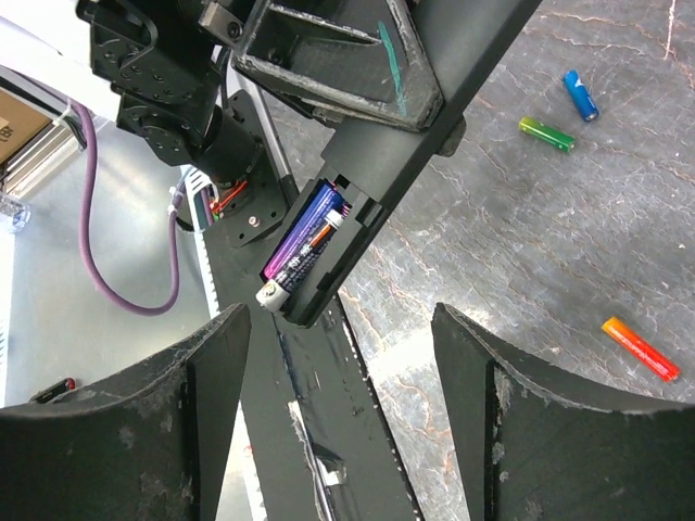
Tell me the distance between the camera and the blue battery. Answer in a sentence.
It's about 30.1 centimeters away.
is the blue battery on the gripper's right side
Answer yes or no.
Yes
